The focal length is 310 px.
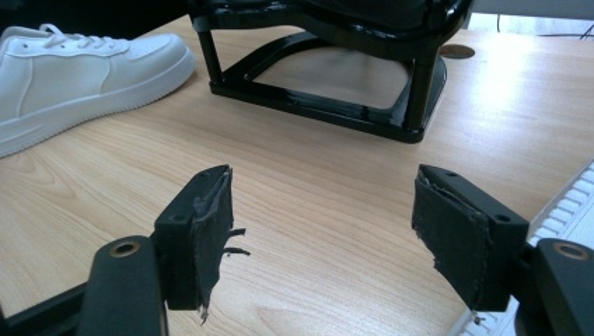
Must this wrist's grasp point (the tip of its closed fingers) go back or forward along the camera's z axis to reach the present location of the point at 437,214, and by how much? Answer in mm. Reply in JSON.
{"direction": "back", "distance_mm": 25}

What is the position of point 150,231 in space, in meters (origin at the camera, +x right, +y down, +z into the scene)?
(-0.117, 0.051, 0.245)

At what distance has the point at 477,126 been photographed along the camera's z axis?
0.300 meters

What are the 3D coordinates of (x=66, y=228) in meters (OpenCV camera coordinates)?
(-0.195, 0.051, 0.256)

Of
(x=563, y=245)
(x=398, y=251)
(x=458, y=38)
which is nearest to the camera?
(x=563, y=245)

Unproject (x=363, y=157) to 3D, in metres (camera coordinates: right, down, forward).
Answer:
(0.063, -0.010, 0.284)

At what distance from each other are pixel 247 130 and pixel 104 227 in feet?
0.527

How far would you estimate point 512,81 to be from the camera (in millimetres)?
350

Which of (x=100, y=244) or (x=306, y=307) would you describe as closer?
(x=306, y=307)

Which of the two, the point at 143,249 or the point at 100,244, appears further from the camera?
the point at 100,244

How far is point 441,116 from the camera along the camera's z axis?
0.316 meters

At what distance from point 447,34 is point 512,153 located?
0.418ft

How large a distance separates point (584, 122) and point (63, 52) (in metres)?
0.543

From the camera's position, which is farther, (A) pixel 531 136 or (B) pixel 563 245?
(A) pixel 531 136

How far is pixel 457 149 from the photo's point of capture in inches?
11.04

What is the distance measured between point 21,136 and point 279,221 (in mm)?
321

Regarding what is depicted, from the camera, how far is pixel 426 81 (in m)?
0.252

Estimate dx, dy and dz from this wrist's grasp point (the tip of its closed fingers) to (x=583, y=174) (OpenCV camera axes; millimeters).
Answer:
(108, -6, 11)

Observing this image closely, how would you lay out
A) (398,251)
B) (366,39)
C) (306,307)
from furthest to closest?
(366,39) > (398,251) > (306,307)

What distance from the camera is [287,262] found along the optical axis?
0.215 metres

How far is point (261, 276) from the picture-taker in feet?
0.687

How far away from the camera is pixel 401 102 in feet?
1.045

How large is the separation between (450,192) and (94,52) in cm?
40.3

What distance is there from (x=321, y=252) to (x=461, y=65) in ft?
1.058

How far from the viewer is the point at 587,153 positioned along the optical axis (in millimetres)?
261

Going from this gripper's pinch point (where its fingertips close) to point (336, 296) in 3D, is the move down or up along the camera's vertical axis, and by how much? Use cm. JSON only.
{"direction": "down", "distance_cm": 7.4}

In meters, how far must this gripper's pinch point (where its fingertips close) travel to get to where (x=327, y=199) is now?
0.142
